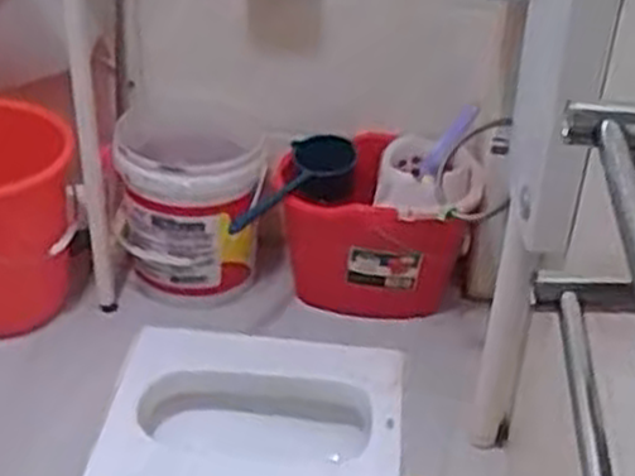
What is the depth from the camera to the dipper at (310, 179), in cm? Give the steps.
Opposite edges: (231, 219), (352, 181)
Actual size across the view ~ 24.0 cm
Size in pixels = sqrt((352 - 231)**2 + (219 - 181)**2) = 127 px
Focal length ~ 1000 px
Distance = focal length * actual size / size in pixels = 1000 * 24.0 / 127 = 189.0 cm
